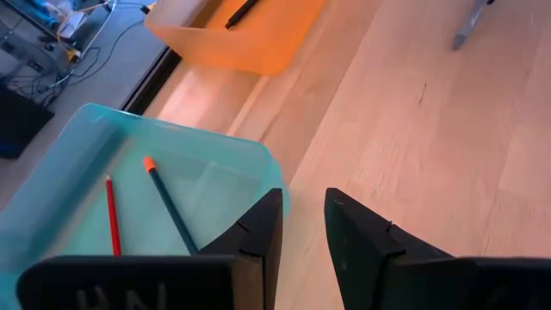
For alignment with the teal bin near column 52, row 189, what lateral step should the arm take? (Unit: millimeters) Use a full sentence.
The sideways correction needed to align the end effector with the teal bin near column 52, row 189 is 257 mm left.
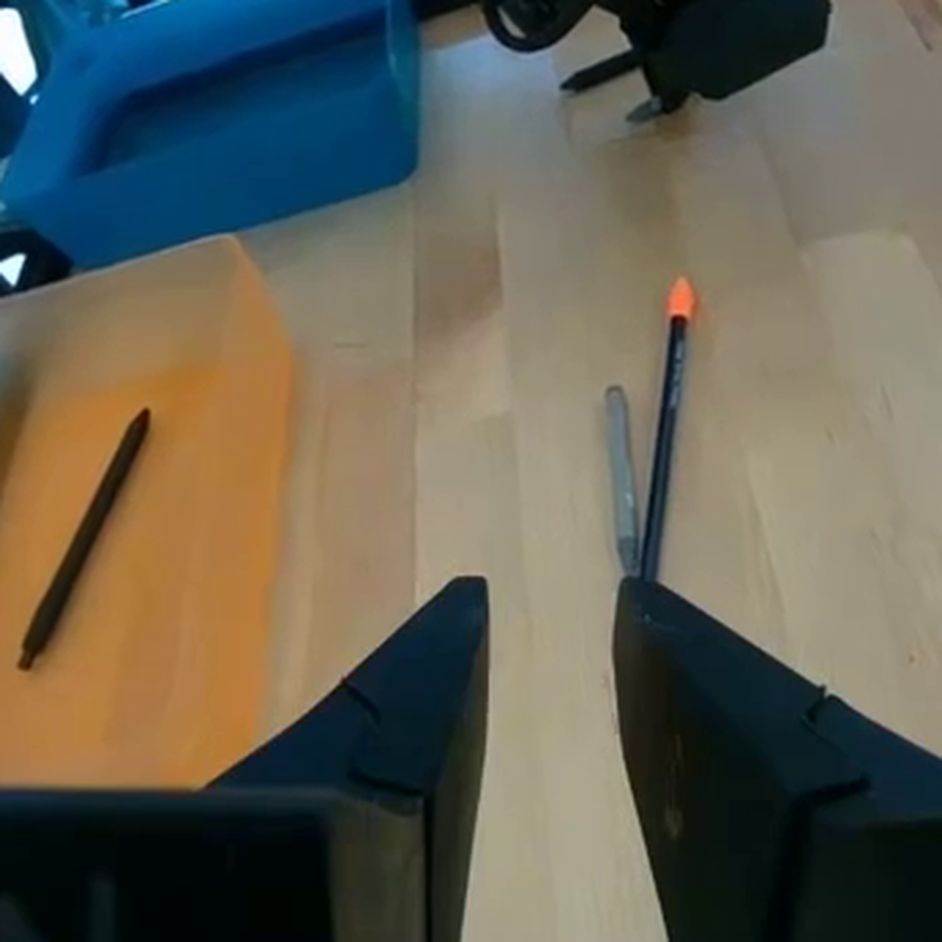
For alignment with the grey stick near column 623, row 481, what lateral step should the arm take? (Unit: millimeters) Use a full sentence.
The sideways correction needed to align the end effector with the grey stick near column 623, row 481 is 50 mm right.
